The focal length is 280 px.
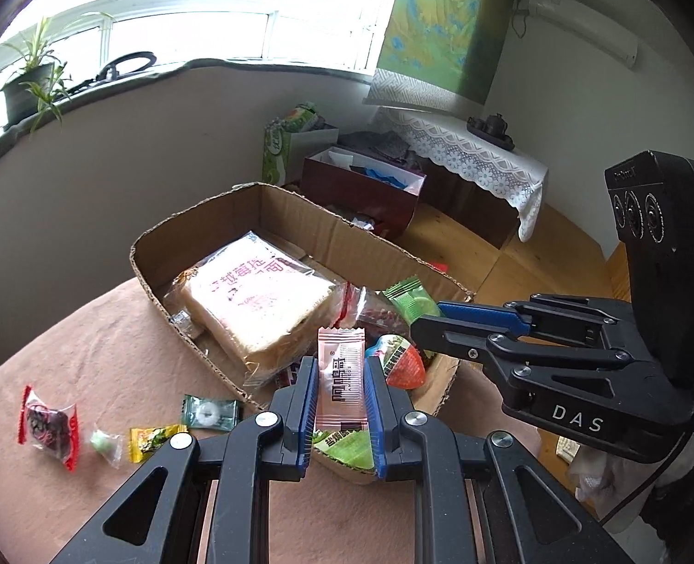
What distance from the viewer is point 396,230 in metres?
0.74

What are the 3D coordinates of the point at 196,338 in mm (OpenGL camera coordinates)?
(-125, -46, -209)

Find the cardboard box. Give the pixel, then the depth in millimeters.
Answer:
[199, 216], 248 millimeters

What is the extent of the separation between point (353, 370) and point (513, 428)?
189 mm

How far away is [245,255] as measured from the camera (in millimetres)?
216

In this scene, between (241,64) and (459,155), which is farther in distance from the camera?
(459,155)

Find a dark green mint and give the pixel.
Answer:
(208, 412)

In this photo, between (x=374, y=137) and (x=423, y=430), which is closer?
(x=423, y=430)

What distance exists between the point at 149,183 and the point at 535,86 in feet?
7.71

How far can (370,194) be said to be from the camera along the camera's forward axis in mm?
683

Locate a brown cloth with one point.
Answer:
(93, 345)

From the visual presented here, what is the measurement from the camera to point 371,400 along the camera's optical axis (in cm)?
9.2

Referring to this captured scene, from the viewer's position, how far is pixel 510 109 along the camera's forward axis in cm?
157.2

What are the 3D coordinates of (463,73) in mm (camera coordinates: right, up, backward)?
(677, 1211, -1205)

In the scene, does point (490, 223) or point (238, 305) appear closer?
point (238, 305)

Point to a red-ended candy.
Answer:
[47, 421]

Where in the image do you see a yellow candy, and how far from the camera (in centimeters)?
[155, 440], 13.9 centimeters

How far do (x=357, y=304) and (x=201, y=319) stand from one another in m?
0.12

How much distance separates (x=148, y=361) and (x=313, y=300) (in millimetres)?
151

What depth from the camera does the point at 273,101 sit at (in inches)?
26.22

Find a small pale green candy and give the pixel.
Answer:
(103, 447)

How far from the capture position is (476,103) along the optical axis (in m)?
1.55

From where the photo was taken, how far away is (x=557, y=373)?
7.7 cm
